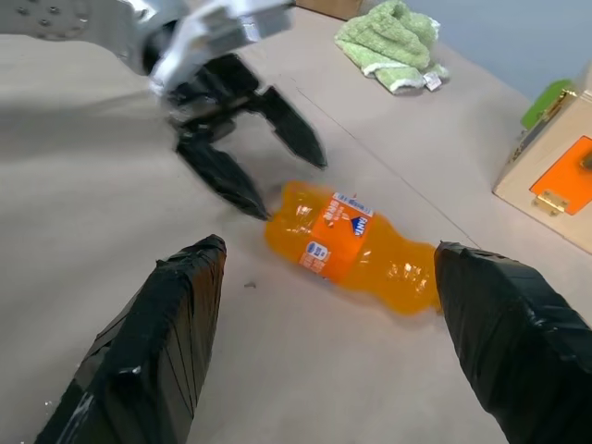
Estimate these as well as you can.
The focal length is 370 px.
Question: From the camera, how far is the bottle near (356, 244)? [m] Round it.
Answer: 0.24

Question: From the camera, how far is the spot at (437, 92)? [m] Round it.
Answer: 0.52

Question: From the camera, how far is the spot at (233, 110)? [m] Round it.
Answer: 0.25

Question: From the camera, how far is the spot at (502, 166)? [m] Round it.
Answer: 0.42

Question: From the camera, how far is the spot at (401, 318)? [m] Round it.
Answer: 0.25

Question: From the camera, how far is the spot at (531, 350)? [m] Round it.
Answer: 0.06

